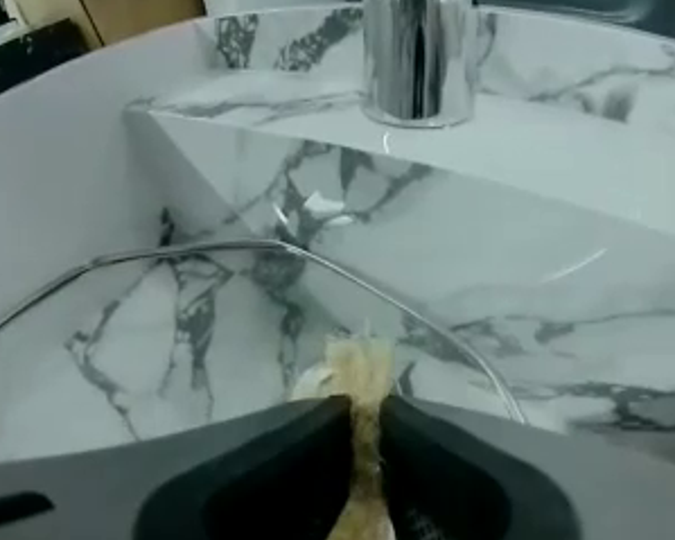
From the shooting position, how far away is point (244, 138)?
149 millimetres

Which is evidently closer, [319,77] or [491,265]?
[491,265]

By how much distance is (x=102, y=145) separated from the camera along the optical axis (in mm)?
201

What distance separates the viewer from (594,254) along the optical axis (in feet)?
0.295

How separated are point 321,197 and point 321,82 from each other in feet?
0.262

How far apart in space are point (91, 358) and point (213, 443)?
0.200 m

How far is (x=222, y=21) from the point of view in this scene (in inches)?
7.91

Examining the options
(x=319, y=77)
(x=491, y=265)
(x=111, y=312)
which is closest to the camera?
(x=491, y=265)

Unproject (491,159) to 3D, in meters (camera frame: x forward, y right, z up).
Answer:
(0.104, 0.051, 0.037)

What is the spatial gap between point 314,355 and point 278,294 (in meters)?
0.056

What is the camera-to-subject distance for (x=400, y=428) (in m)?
0.092

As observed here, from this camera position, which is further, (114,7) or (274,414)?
(114,7)

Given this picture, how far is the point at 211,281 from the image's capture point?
0.260 metres

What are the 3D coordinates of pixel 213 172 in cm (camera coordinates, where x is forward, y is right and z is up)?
(18.5, -7.1, 5.4)

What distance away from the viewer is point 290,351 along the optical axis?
212mm

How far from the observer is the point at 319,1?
1.957 feet

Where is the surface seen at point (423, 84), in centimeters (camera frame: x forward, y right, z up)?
(11.5, 3.2, 7.0)

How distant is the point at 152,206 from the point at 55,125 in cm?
9.7

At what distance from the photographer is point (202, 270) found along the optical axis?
0.882 feet

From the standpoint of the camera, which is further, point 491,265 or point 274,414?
point 491,265

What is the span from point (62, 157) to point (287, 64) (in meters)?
0.160

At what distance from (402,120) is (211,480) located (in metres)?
0.130

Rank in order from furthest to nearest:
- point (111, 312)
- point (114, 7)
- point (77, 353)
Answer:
point (114, 7) > point (111, 312) > point (77, 353)
